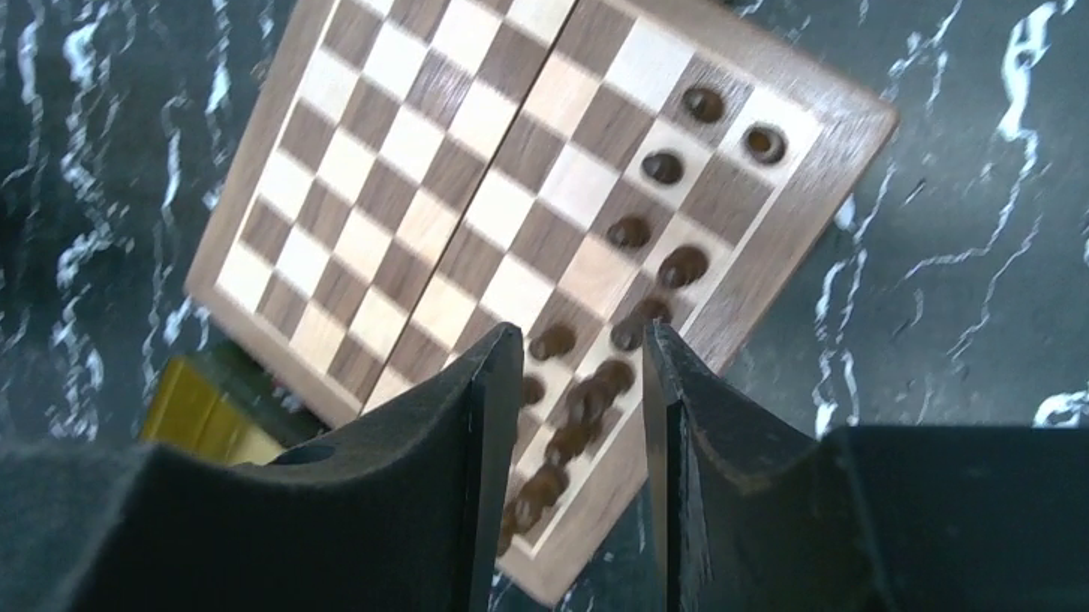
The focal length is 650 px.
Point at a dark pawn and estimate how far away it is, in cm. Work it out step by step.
Location: (683, 267)
Endpoints: (657, 279), (704, 255)
Size in the image = sqrt((704 - 657)^2 + (279 - 255)^2) = 53 px
Physical size: about 2.3 cm
Distance from the camera = focal length * physical size / size in the image = 650 * 2.3 / 53 = 28.2 cm
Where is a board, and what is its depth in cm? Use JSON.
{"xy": [436, 177], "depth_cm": 32.1}
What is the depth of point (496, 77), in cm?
30.5
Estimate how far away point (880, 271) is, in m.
0.28
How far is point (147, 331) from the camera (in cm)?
43.8
